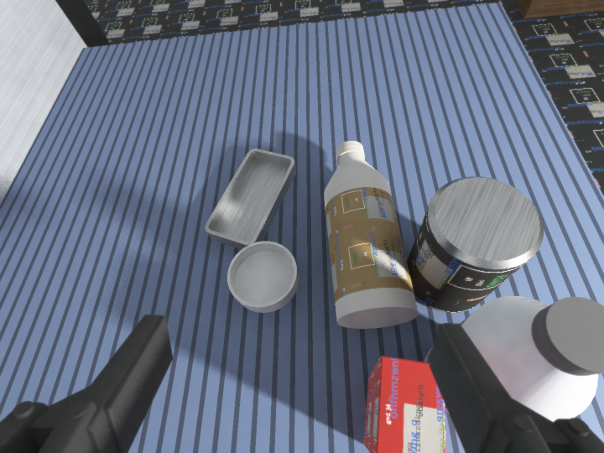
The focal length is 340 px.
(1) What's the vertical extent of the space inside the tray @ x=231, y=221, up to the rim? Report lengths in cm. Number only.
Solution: 1.4
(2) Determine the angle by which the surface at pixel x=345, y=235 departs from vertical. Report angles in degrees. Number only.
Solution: 55
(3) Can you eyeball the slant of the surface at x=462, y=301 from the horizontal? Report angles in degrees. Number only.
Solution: 90
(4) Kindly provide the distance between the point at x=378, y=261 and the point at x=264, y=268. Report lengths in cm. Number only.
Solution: 12.6
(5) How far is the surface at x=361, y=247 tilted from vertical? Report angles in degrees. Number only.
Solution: 77
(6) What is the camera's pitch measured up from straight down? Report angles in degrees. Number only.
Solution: 30
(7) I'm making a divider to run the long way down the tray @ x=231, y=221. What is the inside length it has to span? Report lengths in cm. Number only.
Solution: 11.4
